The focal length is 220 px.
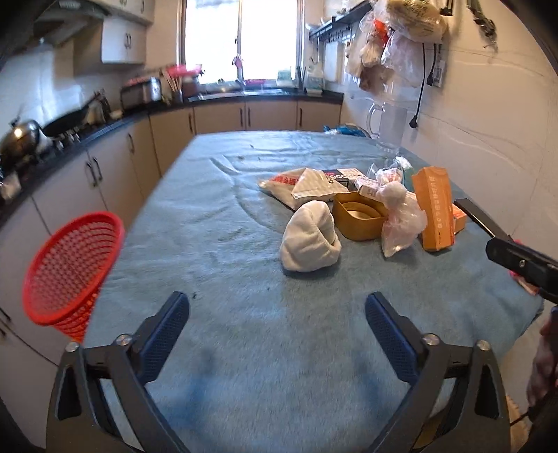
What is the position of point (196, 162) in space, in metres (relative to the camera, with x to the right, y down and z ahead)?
(-0.169, -0.146, 0.408)

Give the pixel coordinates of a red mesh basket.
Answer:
(72, 268)

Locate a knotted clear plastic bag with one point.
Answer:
[401, 218]

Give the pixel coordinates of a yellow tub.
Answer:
(359, 218)

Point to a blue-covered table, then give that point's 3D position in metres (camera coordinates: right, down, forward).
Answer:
(216, 244), at (-0.065, 0.013, 0.222)

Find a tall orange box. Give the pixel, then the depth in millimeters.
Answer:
(434, 209), 214 millimeters

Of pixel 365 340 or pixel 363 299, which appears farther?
pixel 363 299

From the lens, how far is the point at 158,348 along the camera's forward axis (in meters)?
0.070

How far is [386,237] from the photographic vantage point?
0.704ft

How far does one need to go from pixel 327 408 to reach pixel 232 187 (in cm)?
30.4

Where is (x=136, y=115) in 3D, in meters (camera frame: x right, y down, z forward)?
(-0.915, -0.758, 1.014)

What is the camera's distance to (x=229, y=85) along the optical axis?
1590mm

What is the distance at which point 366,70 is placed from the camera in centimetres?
83.1

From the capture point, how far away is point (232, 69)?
1519 mm

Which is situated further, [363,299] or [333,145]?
[333,145]

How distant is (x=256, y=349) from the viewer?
0.136 meters

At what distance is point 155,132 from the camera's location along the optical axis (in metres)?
1.278

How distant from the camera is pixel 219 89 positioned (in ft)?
5.239

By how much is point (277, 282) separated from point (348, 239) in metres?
0.104

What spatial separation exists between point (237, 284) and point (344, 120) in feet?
5.026

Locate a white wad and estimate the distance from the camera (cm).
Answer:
[310,242], 17.5 cm

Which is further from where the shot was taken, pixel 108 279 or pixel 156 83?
pixel 156 83

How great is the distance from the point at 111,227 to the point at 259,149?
13.92 inches
